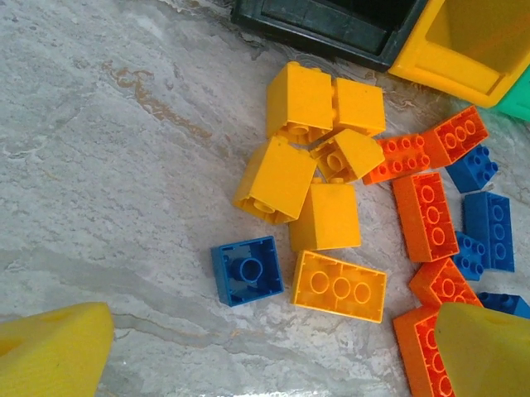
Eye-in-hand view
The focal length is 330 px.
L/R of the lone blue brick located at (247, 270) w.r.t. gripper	Left.
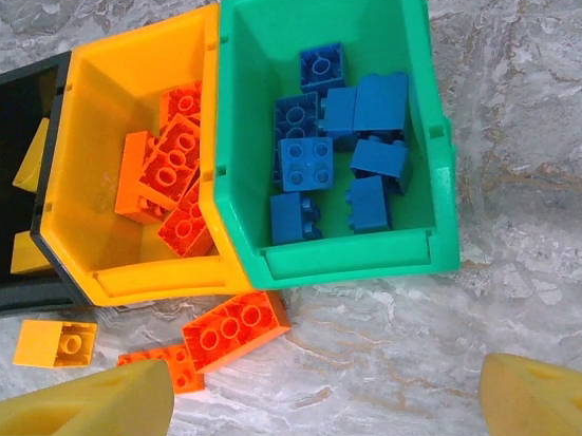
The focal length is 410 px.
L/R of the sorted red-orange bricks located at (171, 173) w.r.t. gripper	Left.
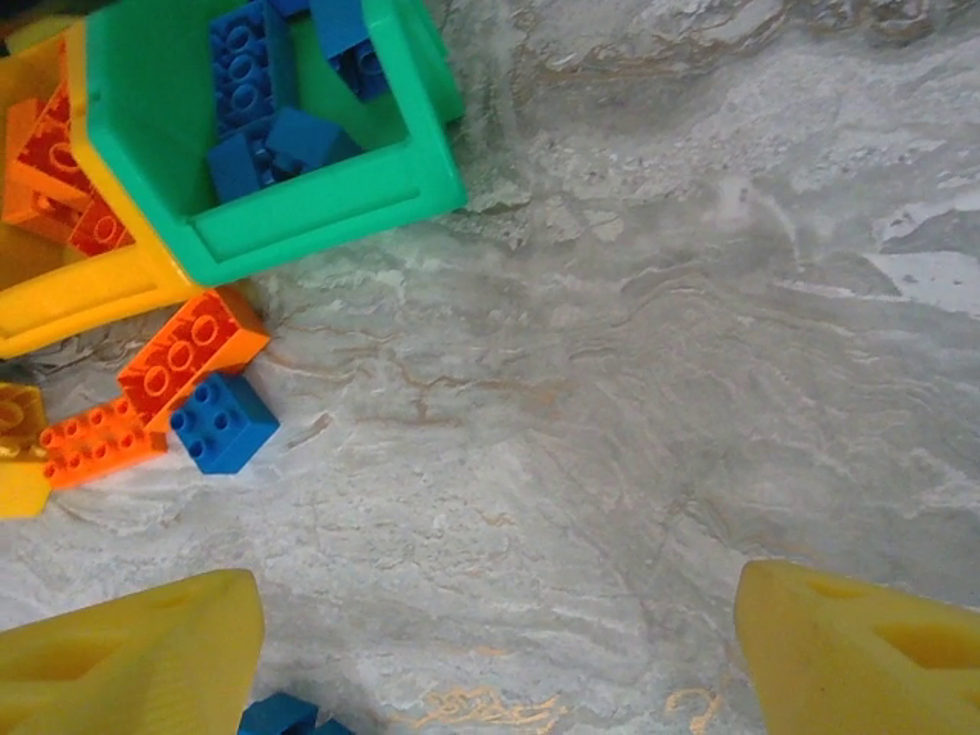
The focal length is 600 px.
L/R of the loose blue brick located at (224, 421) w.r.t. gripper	Left.
